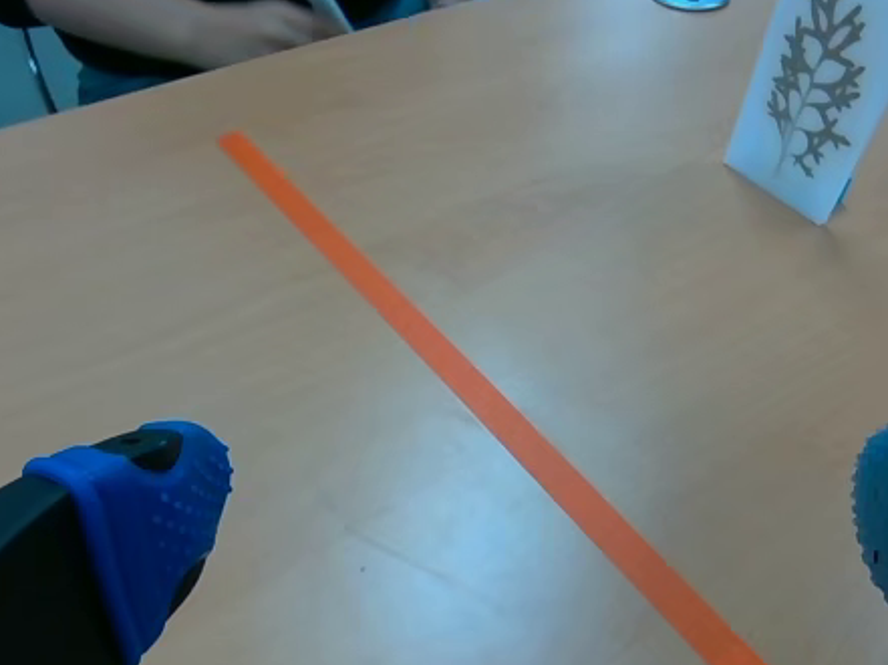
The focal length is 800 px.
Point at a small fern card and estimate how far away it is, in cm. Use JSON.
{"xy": [846, 27], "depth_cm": 44.8}
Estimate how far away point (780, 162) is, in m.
0.521
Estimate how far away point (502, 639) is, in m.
0.324
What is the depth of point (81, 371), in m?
0.407
